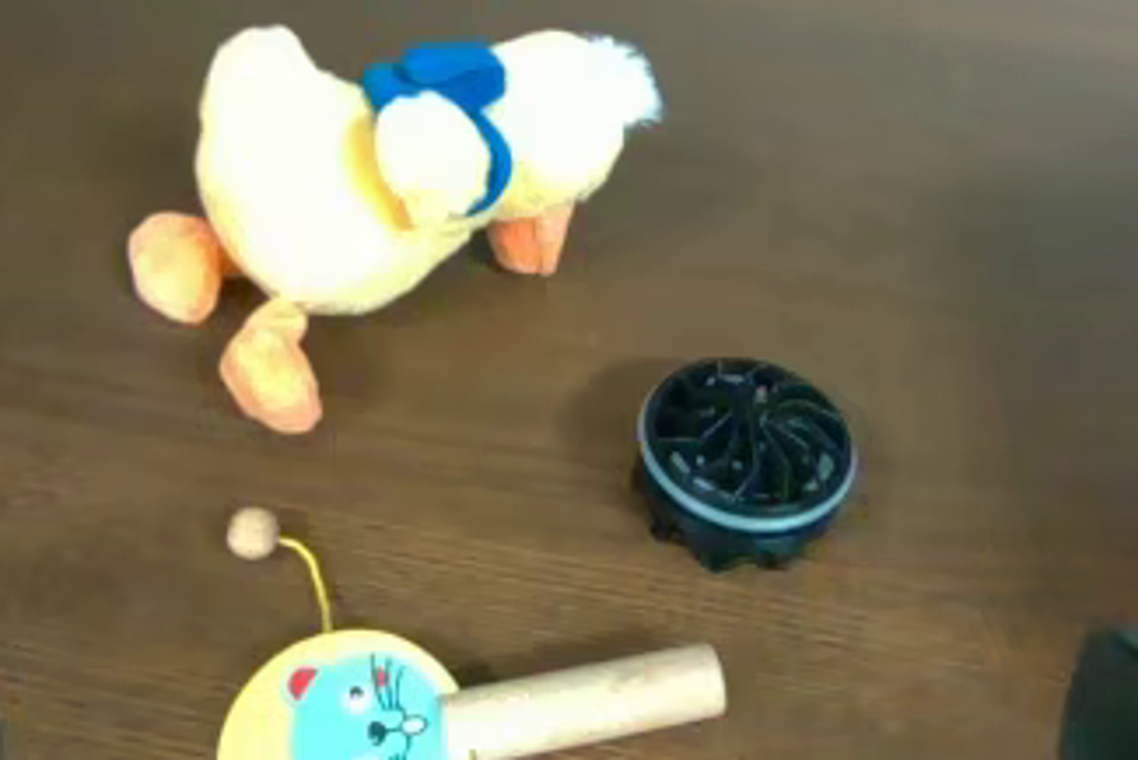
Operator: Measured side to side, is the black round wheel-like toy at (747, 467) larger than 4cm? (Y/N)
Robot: Y
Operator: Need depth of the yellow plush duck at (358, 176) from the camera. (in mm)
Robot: 280mm
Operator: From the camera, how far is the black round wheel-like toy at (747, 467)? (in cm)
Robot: 26.6cm
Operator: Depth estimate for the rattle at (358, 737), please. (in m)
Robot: 0.221m
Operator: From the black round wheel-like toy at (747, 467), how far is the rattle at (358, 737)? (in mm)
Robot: 106mm
